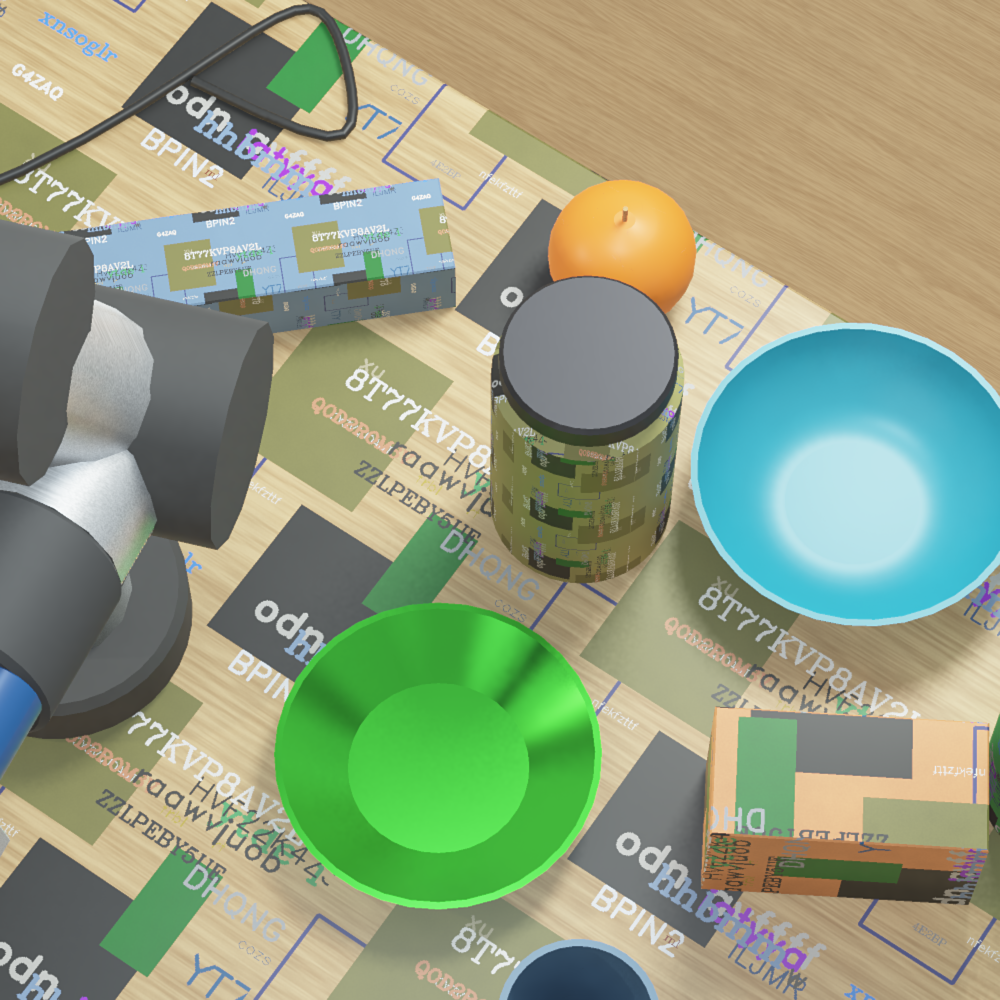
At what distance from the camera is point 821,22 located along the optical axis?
2556mm

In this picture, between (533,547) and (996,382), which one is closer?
(533,547)

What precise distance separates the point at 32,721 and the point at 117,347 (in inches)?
5.65

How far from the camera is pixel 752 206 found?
249.2 centimetres

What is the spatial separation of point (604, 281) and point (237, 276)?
21.1cm

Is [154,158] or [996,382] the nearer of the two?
[154,158]

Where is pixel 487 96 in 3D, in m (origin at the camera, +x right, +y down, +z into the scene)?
(-0.009, -0.284, 2.529)

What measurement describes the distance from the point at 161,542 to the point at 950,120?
106.5 cm

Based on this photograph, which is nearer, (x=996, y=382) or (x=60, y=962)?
(x=60, y=962)

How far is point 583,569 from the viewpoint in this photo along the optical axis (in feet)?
5.312

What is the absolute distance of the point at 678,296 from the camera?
166.8 centimetres

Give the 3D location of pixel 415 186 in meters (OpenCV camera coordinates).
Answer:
(-0.040, -0.147, 1.683)

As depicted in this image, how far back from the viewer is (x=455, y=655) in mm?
1613

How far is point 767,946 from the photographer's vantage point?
156.6 cm

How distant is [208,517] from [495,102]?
3.900 ft

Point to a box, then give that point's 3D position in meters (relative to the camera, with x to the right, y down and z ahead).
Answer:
(845, 805), at (0.146, 0.129, 1.519)

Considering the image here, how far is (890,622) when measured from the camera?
1.591 m

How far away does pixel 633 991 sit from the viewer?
147.1 centimetres
